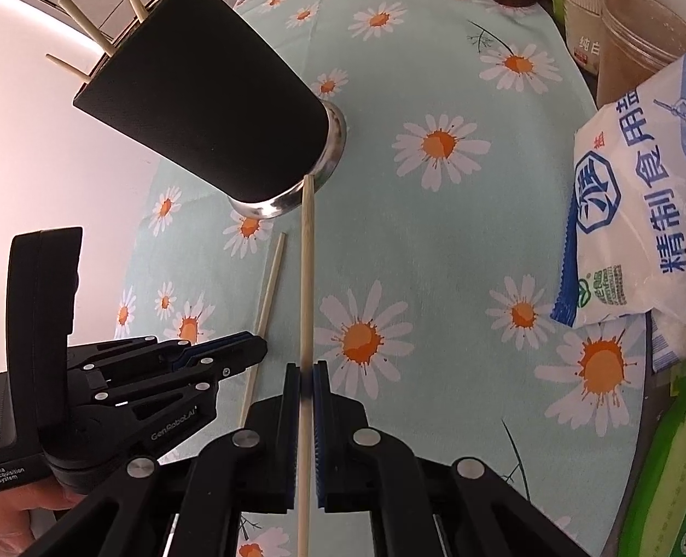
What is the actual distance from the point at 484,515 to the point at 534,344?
0.116 m

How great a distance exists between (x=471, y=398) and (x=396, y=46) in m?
0.280

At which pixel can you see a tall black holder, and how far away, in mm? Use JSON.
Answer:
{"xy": [219, 109], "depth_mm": 162}

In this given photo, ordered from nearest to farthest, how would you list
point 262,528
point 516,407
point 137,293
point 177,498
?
point 177,498, point 516,407, point 262,528, point 137,293

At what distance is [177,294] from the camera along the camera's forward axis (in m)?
0.283

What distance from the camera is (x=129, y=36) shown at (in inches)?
4.07

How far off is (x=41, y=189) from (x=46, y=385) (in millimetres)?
1440

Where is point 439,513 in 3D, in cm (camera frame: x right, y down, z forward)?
(2.6, 5.8, 6.7)

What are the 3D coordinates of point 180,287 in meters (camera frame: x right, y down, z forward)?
(-0.148, 0.007, 0.282)

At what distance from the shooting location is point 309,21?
12.67 inches

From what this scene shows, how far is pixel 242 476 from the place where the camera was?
0.223 feet

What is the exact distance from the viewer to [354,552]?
0.150 meters

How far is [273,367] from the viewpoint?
213mm

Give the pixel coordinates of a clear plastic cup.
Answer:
[645,42]

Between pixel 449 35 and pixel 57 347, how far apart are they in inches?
13.14

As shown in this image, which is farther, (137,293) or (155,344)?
(137,293)

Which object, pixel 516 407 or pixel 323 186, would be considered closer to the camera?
pixel 516 407

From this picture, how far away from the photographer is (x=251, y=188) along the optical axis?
229 millimetres

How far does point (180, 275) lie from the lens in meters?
0.288
